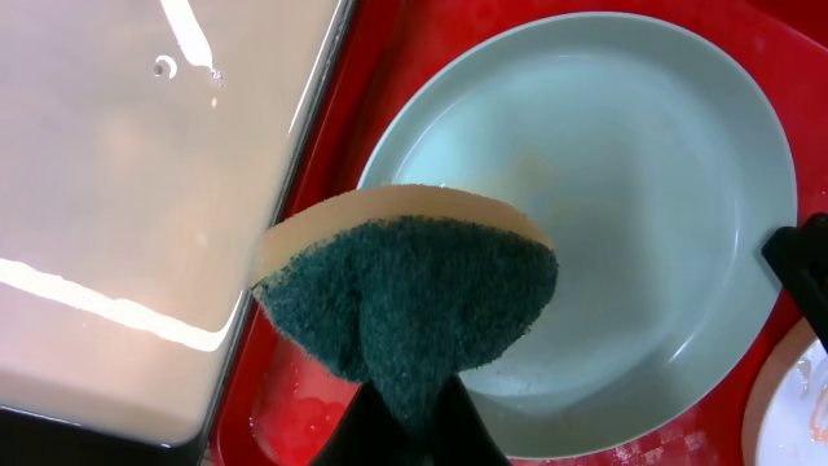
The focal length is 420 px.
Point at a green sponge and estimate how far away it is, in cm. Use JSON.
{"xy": [406, 299], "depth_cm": 7.6}
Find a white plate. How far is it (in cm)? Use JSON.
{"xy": [597, 121], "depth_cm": 17.0}
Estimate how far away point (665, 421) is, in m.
0.19
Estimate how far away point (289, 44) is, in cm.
15.3
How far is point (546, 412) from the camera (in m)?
0.20
